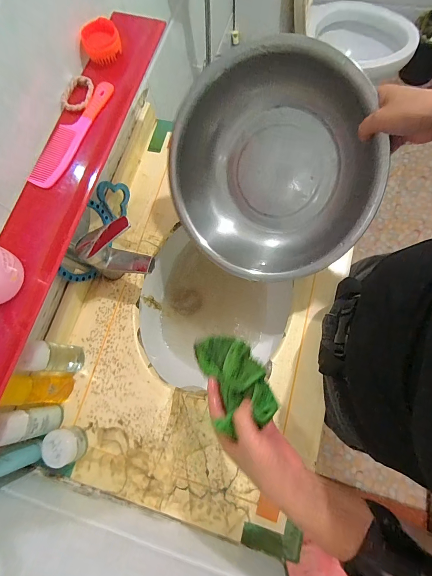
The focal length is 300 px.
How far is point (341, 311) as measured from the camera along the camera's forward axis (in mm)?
426

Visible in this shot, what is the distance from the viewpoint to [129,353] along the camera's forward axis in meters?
0.594

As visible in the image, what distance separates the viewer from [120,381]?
58.2cm

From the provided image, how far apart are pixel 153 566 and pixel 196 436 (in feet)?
0.594

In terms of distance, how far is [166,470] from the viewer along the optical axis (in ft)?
1.747

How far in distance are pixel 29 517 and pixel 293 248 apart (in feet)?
1.890

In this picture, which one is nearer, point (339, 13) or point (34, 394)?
point (34, 394)

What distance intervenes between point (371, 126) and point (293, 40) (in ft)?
0.536

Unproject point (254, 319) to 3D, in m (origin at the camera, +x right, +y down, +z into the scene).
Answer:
(0.091, 0.073, 0.705)

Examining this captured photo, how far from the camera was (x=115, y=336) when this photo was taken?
0.607m

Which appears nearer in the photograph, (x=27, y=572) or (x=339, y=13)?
(x=27, y=572)

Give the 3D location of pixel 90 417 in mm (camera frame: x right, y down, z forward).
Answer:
(-237, 244, 567)

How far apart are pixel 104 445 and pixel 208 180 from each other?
534mm

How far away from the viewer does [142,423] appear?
1.816 feet

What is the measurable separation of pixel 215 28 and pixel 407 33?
81.6 centimetres

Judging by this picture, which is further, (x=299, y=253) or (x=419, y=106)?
(x=299, y=253)

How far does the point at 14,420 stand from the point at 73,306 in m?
0.232

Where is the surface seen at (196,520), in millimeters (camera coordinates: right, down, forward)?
(-33, 393, 508)

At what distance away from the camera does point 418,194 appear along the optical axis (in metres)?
1.469

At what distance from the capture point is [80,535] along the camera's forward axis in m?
0.409

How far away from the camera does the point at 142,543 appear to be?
1.426 feet

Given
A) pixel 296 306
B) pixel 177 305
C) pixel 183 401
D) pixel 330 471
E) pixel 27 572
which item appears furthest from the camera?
pixel 330 471

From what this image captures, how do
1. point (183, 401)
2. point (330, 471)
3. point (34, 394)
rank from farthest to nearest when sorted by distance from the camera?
point (330, 471) → point (183, 401) → point (34, 394)
